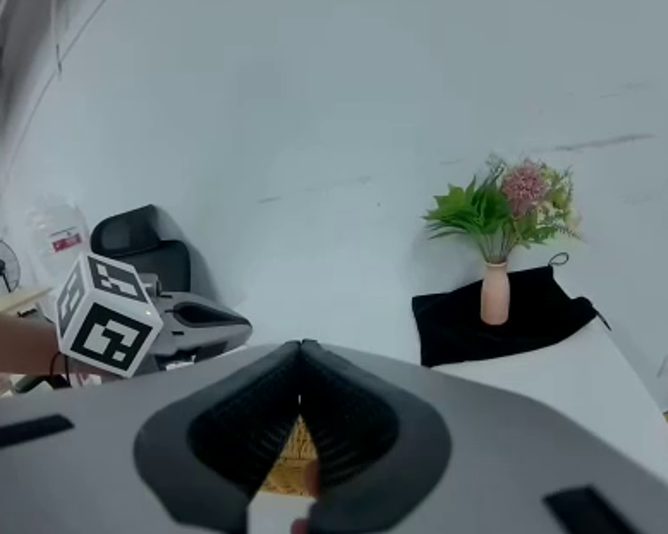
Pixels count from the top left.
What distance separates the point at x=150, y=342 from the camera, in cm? 18.8 cm
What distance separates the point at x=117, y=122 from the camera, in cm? 71.5 cm
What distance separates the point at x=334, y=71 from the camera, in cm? 48.0 cm
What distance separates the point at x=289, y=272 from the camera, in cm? 74.0 cm
